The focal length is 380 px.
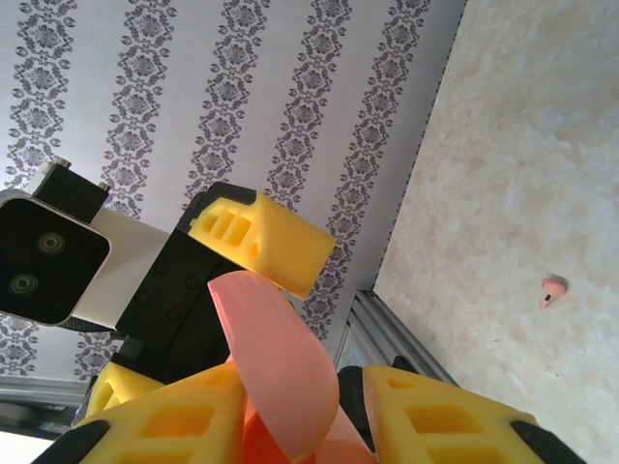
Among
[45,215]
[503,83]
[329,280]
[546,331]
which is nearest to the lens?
[45,215]

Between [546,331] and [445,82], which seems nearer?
[546,331]

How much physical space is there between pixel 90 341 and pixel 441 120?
2.415ft

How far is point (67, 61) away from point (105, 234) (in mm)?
555

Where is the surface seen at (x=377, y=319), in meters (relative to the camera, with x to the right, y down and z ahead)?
(0.123, 0.151, 0.688)

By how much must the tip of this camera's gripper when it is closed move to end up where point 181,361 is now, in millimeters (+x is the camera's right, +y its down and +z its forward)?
(-58, 21, 77)

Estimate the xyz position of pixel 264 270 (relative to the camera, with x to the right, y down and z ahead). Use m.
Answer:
(-0.014, 0.010, 0.117)

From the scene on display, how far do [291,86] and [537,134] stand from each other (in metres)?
0.40

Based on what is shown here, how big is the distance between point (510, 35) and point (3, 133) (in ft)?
2.45

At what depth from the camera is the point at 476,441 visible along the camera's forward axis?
2.27 inches

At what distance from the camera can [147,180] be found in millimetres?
644

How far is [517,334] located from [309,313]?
0.45 m

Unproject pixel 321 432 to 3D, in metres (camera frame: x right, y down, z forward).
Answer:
(0.002, 0.038, 0.072)

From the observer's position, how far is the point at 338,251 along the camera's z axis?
76.1cm

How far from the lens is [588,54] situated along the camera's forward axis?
1.251 ft

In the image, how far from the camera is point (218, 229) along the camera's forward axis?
0.14 metres

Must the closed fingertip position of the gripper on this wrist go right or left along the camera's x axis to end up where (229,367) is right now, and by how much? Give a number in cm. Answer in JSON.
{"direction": "left", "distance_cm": 1.8}

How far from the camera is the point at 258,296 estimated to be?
3.45 inches

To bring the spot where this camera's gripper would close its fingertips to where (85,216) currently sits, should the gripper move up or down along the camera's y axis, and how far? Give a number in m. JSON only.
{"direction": "up", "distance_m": 0.044}

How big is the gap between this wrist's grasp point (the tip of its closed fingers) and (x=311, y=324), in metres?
0.71

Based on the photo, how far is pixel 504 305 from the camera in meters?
0.42

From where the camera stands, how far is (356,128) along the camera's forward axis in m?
0.70

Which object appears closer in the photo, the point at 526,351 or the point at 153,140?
the point at 526,351

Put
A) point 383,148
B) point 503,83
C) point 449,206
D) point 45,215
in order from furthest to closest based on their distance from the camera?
point 383,148, point 449,206, point 503,83, point 45,215

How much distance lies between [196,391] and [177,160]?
0.63 m

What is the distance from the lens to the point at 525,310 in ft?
1.29

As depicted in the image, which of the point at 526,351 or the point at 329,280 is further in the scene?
the point at 329,280
